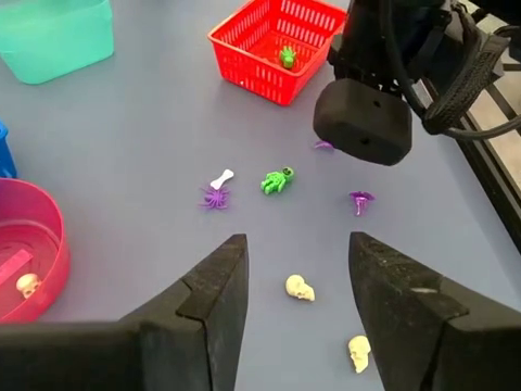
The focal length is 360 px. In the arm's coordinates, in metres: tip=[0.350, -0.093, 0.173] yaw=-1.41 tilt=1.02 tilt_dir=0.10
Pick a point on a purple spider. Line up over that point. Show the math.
Purple spider: at (214, 196)
Spot straight below the gripper: (251, 375)
Offset right in the picture ≈ -0.038 m
Offset up in the picture ≈ 0.147 m
Picture right, in the arm's axes = (cos(yaw), sin(yaw)) = (cos(-1.41), sin(-1.41)) = (0.160, -0.987)
Picture up, in the arm's axes = (-sin(yaw), cos(yaw)) = (0.987, 0.160)
Move = offset right * picture right + offset up * picture up = -0.038 * (0.160, -0.987) + 0.147 * (0.987, 0.160) = (0.139, 0.061) m
New position = tip + move = (0.350, -0.093) + (0.139, 0.061) = (0.489, -0.032) m
Length of the move = sqrt(0.139^2 + 0.061^2) = 0.152 m
Lined up before the move (within 0.02 m)? 0.152 >= 0.02, so no
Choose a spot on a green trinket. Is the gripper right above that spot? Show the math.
Green trinket: at (288, 54)
Spot straight below the gripper: (251, 375)
Offset right in the picture ≈ 0.035 m
Offset up in the picture ≈ 0.356 m
Picture right, in the arm's axes = (cos(yaw), sin(yaw)) = (cos(-1.41), sin(-1.41)) = (0.160, -0.987)
Picture up, in the arm's axes = (-sin(yaw), cos(yaw)) = (0.987, 0.160)
Move = offset right * picture right + offset up * picture up = 0.035 * (0.160, -0.987) + 0.356 * (0.987, 0.160) = (0.357, 0.022) m
New position = tip + move = (0.350, -0.093) + (0.357, 0.022) = (0.707, -0.071) m
Length of the move = sqrt(0.357^2 + 0.022^2) = 0.358 m
Lined up (within 0.02 m)? 0.358 >= 0.02, so no
